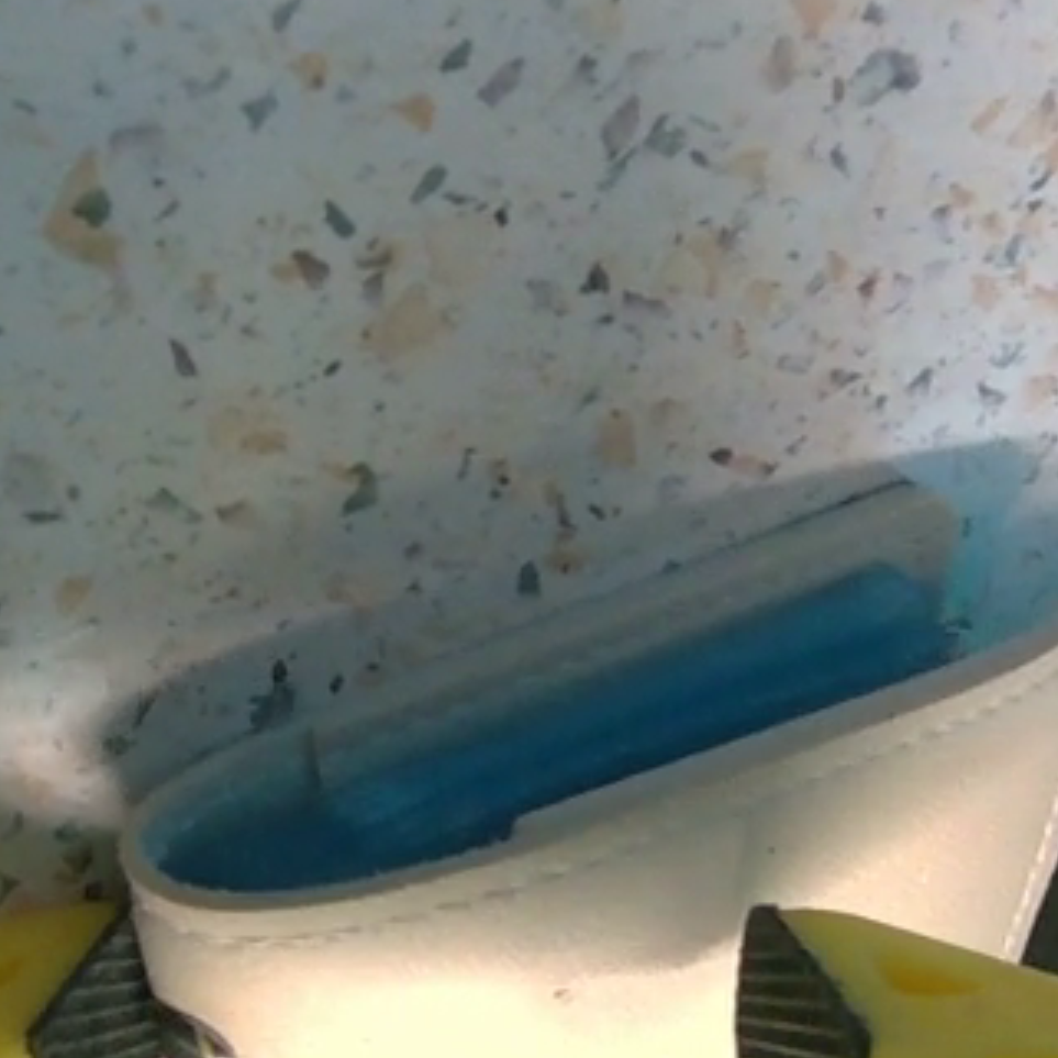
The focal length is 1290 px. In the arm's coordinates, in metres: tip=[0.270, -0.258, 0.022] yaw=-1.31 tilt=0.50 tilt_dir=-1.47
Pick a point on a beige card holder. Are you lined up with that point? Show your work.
Beige card holder: at (598, 865)
Where the gripper would land: (449, 970)
Error right in the image ≈ 0.008 m
Error up in the image ≈ 0.012 m
Image right, in the arm's axes = (cos(yaw), sin(yaw)) = (cos(-1.31), sin(-1.31)) = (0.258, -0.966)
Image up, in the arm's axes = (-sin(yaw), cos(yaw)) = (0.966, 0.258)
Move = error right × image right + error up × image up = 0.008 × (0.258, -0.966) + 0.012 × (0.966, 0.258) = (0.014, -0.005) m
Goal = tip + move = (0.270, -0.258) + (0.014, -0.005) = (0.284, -0.263) m
Distance to move = √(0.014² + (-0.005)²) = 0.015 m
Lined up (within 0.02 m)? 0.015 < 0.02, so yes
